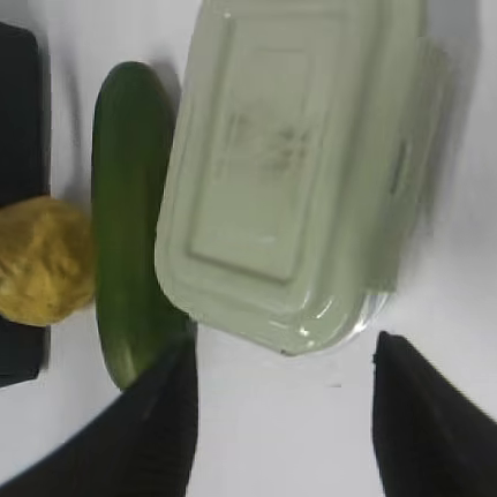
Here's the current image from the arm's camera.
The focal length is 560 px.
Along the gripper's axis, how far is the lunch box located at <286, 173> ahead of the jaws, in mm? Return JSON. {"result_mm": 96}
For alignment with the lunch box located at <286, 173>, what lateral step should the arm take, in mm? Return JSON. Use signs: + is right. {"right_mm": 3}
Is it an upward or downward move in the gripper's image to point at the lunch box located at <286, 173>? Return JSON. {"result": "up"}
